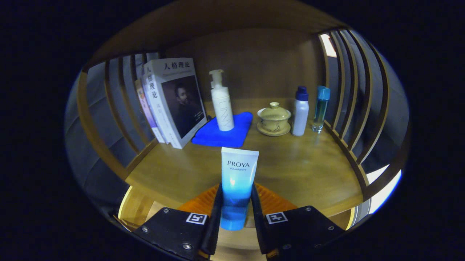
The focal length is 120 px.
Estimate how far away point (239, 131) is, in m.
0.285
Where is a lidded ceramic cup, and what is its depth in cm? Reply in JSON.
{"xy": [274, 117], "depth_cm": 24.0}
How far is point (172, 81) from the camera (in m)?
0.218
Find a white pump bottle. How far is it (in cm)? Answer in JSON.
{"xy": [221, 103], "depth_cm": 26.2}
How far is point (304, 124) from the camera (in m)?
0.241
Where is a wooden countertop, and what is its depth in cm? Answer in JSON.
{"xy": [301, 170], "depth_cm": 17.8}
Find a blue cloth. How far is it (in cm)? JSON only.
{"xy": [223, 135], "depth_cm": 27.7}
